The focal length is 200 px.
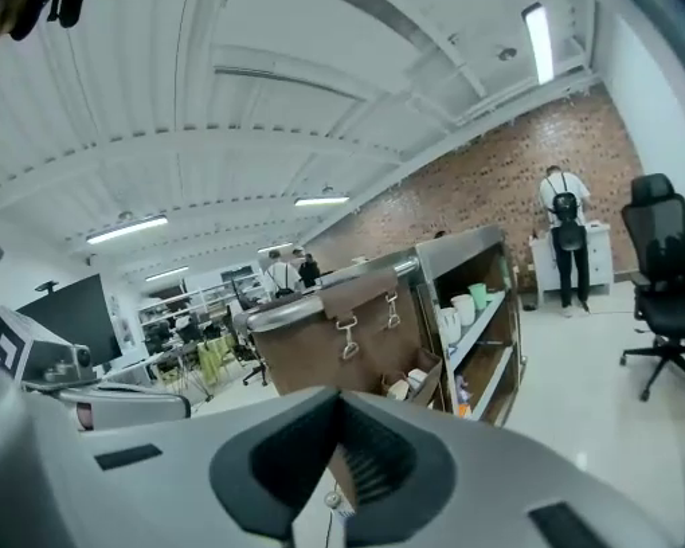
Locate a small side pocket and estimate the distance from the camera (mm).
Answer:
(421, 384), 312 mm

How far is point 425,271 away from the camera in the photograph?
0.389 meters

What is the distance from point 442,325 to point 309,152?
3104mm

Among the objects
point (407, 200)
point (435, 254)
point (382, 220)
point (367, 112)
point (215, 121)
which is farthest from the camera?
point (382, 220)

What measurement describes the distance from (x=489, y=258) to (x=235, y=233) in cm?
488.0

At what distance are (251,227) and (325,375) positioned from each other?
16.085 feet

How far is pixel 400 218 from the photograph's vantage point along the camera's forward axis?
393.4cm

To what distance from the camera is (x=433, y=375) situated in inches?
13.18

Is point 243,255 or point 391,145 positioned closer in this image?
point 391,145

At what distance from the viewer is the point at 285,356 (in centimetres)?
27.1

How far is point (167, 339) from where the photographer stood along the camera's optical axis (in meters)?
3.651

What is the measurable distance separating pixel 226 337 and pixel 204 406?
103.0cm

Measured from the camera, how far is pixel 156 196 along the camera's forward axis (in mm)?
2187

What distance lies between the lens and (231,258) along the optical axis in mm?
4738

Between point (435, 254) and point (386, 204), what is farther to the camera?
point (386, 204)

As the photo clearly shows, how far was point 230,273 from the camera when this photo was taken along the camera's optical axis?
464.4 cm

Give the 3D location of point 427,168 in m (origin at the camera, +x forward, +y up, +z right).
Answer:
(3.236, 1.865, 1.497)

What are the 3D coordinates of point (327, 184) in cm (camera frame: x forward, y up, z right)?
(383.1, 176.6, -29.6)
